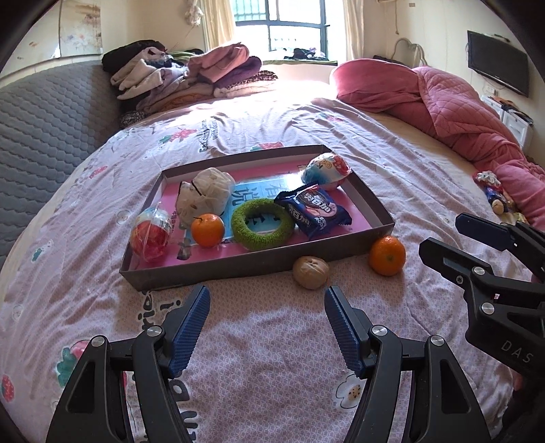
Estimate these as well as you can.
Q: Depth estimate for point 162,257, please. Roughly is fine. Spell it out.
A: Nine inches
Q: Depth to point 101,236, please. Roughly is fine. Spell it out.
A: Ten inches
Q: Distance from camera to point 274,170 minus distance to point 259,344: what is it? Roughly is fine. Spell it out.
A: Eight inches
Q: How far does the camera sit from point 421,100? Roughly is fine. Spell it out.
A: Twenty inches
